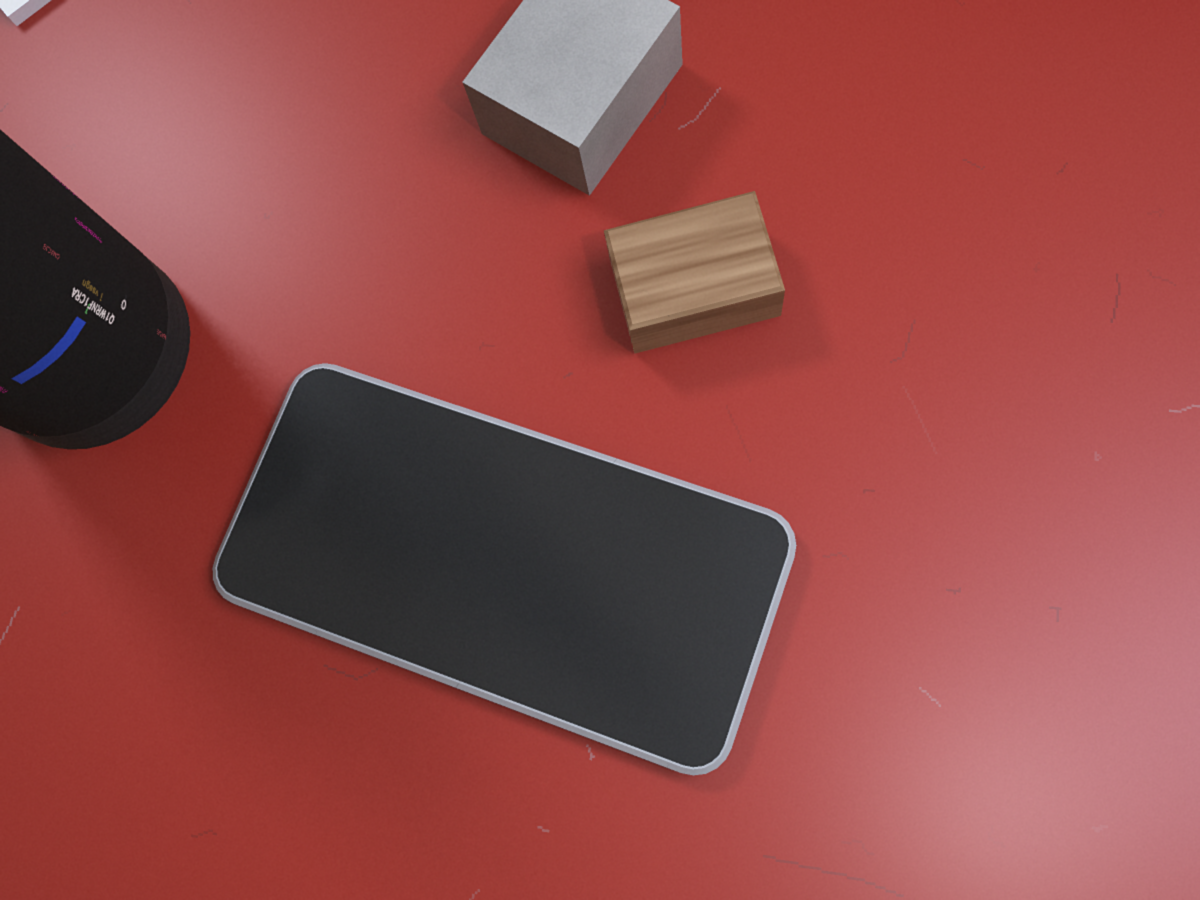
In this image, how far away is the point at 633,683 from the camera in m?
0.30

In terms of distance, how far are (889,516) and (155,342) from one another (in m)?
0.21

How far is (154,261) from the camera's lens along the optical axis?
0.36 m

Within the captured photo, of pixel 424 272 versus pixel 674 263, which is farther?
pixel 424 272

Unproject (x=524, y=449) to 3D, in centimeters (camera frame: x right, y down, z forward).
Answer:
(-2.1, 0.0, 32.1)

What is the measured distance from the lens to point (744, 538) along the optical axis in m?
0.31

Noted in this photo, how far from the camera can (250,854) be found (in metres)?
0.31

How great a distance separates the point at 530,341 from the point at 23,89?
19.1 cm

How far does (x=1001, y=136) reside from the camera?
0.34 m

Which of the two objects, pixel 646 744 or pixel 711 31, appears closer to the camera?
pixel 646 744

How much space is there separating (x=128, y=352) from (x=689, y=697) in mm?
177

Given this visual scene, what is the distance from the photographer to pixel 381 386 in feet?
1.08

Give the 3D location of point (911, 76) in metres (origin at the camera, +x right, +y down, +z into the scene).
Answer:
(0.093, -0.112, 0.348)

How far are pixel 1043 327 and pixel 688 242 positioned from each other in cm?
10.3

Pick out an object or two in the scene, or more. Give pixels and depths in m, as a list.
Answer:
- phone (510,565): 0.314 m

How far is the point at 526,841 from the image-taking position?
0.30 metres

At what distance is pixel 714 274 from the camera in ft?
1.03

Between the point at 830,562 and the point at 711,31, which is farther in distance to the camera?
the point at 711,31
